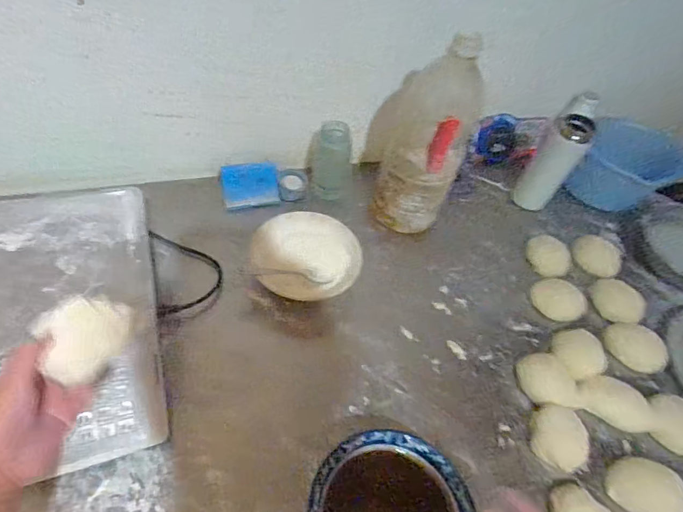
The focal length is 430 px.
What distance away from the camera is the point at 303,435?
548mm

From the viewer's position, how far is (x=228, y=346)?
0.612m

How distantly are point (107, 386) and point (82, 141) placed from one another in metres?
0.524

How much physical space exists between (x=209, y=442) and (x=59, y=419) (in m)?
0.206

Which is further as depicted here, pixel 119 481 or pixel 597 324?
pixel 597 324

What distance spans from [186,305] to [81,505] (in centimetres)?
27.0

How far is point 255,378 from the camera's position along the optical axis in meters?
0.601

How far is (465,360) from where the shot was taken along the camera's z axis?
62.5cm

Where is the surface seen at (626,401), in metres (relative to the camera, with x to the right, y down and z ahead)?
(0.386, 0.199, 0.616)

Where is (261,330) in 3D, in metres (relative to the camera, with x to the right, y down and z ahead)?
(-0.121, 0.111, 0.631)

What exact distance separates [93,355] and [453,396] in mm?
450

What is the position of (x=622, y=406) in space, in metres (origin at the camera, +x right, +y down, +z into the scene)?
(0.381, 0.205, 0.616)

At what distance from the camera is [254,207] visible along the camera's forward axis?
753 millimetres

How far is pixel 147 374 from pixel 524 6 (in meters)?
1.077

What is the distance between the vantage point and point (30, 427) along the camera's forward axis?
313 millimetres

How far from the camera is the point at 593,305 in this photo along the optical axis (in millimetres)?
728

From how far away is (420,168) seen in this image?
66.8 centimetres

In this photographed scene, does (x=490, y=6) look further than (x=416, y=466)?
Yes

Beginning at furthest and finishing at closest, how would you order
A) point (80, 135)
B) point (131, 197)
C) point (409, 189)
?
point (80, 135), point (409, 189), point (131, 197)

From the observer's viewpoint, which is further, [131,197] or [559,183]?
[559,183]

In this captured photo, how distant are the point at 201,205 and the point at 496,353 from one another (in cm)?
56.9

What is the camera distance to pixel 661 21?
0.791 meters

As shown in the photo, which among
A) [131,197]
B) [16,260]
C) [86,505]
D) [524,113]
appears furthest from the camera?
[524,113]
